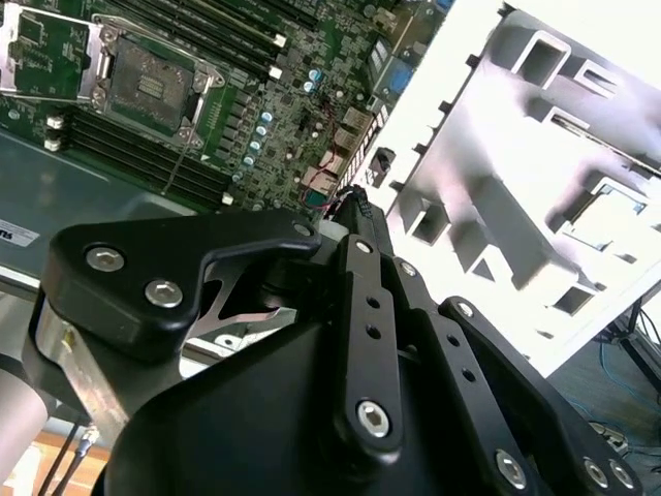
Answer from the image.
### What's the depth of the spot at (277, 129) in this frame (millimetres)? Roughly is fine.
335 mm

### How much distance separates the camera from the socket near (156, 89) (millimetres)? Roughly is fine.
320 mm

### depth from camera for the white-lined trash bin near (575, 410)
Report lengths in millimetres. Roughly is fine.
I don't see a white-lined trash bin.

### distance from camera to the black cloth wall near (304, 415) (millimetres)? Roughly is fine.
I'd need a view that shows the black cloth wall, and this one doesn't.

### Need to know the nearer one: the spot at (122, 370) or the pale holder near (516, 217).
the spot at (122, 370)

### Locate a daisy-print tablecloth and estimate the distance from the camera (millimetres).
I can't spot any daisy-print tablecloth.

